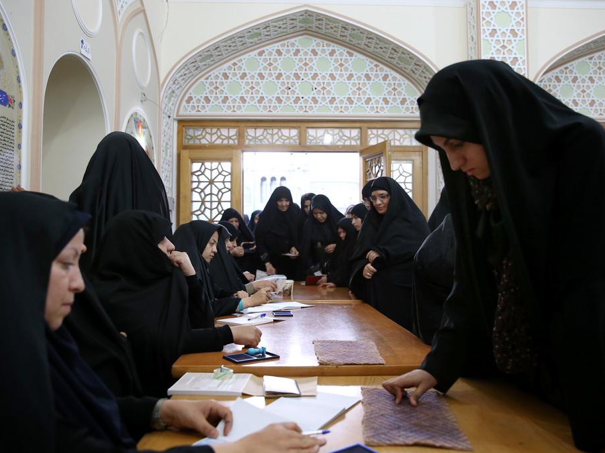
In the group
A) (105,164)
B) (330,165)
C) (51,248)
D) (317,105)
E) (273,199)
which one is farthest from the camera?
(330,165)

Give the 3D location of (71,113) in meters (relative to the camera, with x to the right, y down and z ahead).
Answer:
(-2.04, -1.01, 4.55)

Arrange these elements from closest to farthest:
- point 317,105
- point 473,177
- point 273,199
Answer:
point 473,177
point 273,199
point 317,105

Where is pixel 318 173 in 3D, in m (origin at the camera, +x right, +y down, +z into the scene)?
(0.40, -1.32, 12.59)

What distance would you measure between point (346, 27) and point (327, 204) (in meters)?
2.62

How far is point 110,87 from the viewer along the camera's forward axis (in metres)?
4.68

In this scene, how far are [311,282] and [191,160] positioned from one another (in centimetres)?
321

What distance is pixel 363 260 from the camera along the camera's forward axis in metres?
3.66

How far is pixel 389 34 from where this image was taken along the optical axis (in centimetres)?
660

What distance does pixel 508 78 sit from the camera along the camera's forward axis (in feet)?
3.28

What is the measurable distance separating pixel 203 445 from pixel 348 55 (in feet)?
22.5

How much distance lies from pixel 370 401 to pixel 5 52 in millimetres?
2873

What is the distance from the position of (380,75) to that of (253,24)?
1879mm

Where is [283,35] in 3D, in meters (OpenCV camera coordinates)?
(-0.25, -2.64, 7.00)

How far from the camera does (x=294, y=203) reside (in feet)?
20.6

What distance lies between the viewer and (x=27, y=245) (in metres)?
0.82

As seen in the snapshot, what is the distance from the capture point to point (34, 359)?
760 millimetres

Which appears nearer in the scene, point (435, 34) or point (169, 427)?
point (169, 427)

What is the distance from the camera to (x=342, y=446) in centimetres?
99

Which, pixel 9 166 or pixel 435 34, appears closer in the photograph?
pixel 9 166

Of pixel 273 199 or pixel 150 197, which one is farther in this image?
pixel 273 199

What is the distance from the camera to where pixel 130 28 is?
5276 millimetres

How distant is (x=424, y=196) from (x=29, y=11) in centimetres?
536
